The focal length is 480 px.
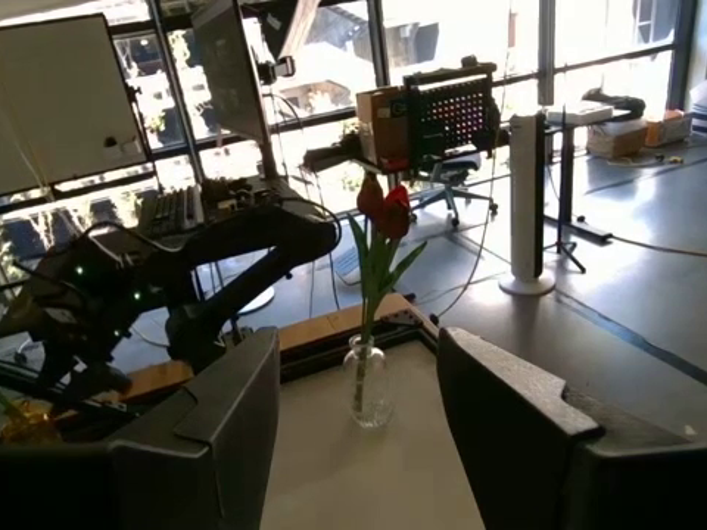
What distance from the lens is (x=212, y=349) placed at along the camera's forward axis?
2.456ft

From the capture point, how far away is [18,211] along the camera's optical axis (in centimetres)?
296.2

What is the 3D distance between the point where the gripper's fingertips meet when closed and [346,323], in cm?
81.6

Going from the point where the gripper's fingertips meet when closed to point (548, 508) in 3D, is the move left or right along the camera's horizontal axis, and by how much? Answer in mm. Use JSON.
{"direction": "right", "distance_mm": 23}

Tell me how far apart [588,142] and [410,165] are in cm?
302.7

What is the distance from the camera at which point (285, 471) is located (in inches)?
24.59

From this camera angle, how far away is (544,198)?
259.7 centimetres

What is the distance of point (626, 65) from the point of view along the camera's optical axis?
4.55 meters

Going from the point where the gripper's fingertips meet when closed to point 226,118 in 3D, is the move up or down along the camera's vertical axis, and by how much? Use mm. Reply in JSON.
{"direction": "up", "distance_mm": 428}

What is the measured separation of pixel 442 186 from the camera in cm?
371.3

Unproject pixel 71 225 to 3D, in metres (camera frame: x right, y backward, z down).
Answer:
(-1.909, -3.103, -0.265)

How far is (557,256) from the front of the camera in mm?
2987

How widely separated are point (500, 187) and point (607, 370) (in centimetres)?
205.1

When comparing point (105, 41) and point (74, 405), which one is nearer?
point (74, 405)

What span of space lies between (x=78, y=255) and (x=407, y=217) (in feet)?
1.46

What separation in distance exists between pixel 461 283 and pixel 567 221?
986 mm

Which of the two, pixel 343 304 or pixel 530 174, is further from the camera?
pixel 343 304

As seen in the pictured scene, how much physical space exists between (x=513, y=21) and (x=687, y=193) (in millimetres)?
1894

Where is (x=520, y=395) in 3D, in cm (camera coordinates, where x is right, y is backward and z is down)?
(2.5, -7.3, 2.0)

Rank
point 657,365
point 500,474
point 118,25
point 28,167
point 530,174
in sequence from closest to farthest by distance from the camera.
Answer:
point 500,474, point 657,365, point 530,174, point 28,167, point 118,25

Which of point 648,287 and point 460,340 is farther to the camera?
point 648,287

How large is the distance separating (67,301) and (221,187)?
0.85m

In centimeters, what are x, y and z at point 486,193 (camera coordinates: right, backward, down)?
(101.1, -371.2, -54.6)

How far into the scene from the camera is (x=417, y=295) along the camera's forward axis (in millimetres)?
2811

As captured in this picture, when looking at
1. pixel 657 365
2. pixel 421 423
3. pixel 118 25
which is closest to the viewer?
pixel 421 423

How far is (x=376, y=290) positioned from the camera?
0.61m

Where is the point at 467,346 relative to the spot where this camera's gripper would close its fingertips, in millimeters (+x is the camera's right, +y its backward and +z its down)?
(18, 17, -3)
